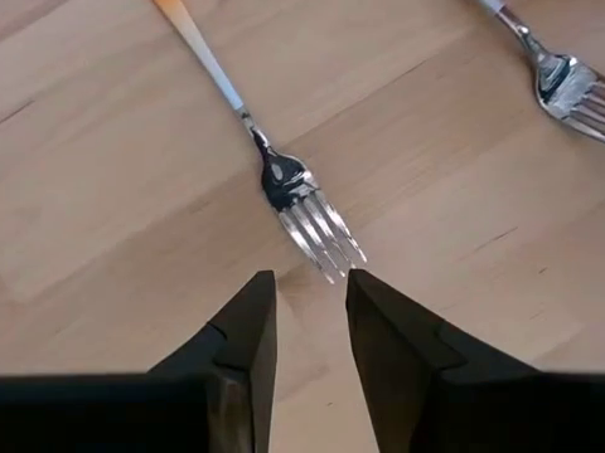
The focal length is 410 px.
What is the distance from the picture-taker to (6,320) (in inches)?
6.28

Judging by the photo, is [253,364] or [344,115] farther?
[344,115]

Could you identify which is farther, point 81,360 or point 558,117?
point 558,117

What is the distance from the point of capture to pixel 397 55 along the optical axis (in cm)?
17.9

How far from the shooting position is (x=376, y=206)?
0.18 m

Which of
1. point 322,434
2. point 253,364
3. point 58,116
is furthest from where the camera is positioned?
point 322,434

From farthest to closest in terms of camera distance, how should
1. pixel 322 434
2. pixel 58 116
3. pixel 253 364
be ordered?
pixel 322 434 → pixel 58 116 → pixel 253 364

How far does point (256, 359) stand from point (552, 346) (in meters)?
0.18

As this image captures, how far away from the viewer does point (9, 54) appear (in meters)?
0.15

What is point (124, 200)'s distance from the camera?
164mm

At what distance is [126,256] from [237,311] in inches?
4.22

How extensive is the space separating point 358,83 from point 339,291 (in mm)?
90

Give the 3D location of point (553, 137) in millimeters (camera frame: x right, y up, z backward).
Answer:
(111, 39, -192)

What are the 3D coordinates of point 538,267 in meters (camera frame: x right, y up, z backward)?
(0.106, -0.019, -0.195)

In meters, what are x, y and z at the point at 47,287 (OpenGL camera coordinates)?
(-0.107, -0.026, -0.161)

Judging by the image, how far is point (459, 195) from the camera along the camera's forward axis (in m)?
0.19

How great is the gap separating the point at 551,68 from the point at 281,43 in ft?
0.39

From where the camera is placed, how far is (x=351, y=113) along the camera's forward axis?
17.7cm

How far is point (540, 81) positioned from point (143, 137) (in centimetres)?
17.3

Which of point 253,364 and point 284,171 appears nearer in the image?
point 253,364

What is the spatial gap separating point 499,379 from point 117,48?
0.567ft

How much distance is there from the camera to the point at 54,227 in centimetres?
16.1

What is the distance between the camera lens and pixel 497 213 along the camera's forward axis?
190 mm
